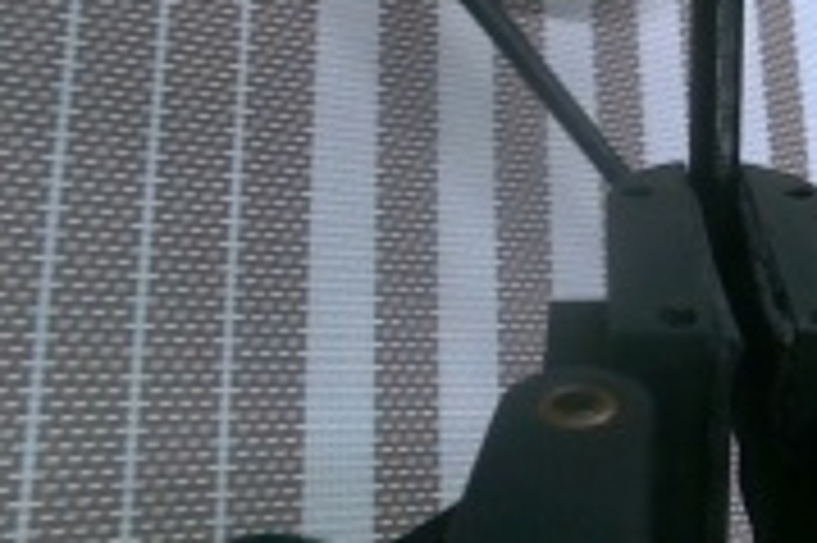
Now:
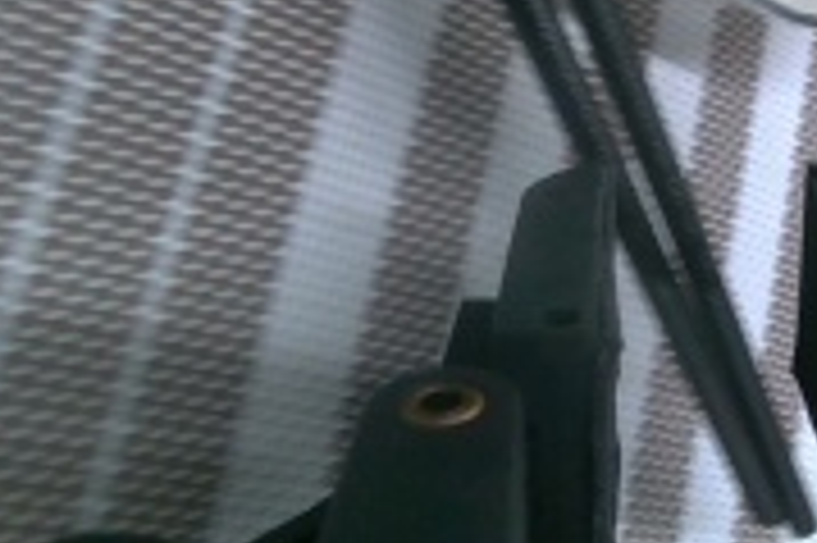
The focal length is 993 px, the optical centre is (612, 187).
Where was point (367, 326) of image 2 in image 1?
[379, 234]
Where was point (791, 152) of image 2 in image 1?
[680, 63]
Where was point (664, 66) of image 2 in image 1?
[556, 22]
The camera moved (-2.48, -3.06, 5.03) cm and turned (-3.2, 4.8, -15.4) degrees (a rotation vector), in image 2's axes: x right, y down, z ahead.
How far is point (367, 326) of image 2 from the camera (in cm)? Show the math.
Match in image 1: (379, 234)
Lens distortion: small
Corrected for the turn = (379, 234) rotated by (3.2, -4.8, 15.4) degrees = (293, 103)
Parallax in y = 103 − 326 = -223 px
Pixels from centre = 103 − 187 = -84 px
Depth = (focal length × move down − pixels from centre × move ahead) / parallax = (993 × (-3.06) − (-84) × 5.03) / (-223) = (-3038.58 − (-422.52)) / (-223) = -2616.06 / (-223) = 11.7 cm
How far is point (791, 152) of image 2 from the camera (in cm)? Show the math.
Match in image 1: (680, 63)
Lens distortion: small
Corrected for the turn = (680, 63) rotated by (3.2, -4.8, 15.4) degrees = (636, 19)
Parallax in x = 636 − 791 = -155 px
Pixels from centre = 636 − 612 = 24 px
Depth = (focal length × move right − pixels from centre × move ahead) / parallax = (993 × (-2.48) − 24 × 5.03) / (-155) = (-2462.64 − 120.72) / (-155) = -2583.36 / (-155) = 16.7 cm
